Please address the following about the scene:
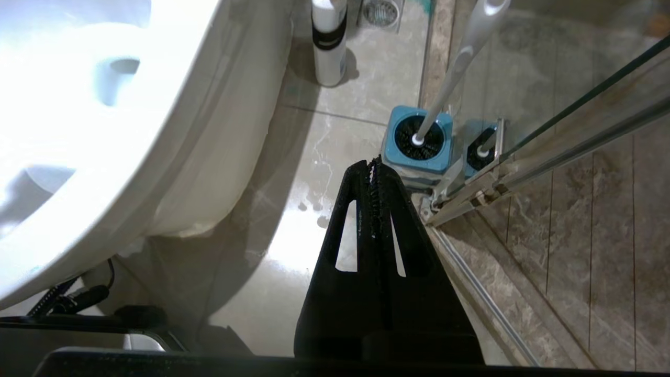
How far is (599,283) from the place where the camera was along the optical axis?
609 millimetres

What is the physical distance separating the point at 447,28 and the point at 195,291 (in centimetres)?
76.0

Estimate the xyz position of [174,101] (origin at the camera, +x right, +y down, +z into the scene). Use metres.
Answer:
(-0.139, -0.075, 0.288)

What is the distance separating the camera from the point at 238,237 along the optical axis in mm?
664

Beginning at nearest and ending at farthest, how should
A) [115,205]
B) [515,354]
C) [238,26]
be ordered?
[115,205]
[238,26]
[515,354]

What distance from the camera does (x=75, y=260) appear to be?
0.286 metres

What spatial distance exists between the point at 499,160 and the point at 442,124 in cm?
19.1

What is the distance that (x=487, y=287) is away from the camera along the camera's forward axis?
0.595 m

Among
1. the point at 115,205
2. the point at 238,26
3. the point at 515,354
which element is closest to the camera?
the point at 115,205

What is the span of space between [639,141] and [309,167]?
699 millimetres

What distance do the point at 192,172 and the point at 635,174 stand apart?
0.834 m

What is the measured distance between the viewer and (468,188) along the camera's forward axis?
43.8cm

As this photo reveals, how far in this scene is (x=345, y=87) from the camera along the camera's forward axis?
0.761 m

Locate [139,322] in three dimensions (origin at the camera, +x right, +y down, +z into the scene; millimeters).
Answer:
(-307, 209, 518)

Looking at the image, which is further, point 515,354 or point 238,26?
point 515,354

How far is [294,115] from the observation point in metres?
0.741

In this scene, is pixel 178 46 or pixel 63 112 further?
pixel 63 112

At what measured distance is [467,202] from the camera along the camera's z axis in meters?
0.441

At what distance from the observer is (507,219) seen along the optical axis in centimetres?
65.1

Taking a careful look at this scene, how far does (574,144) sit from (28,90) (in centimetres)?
61.1

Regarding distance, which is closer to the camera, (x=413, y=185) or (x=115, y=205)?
(x=115, y=205)

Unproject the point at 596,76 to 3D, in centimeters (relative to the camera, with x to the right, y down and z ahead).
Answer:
(18.1, -7.8, 23.1)

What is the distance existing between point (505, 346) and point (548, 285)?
0.456ft
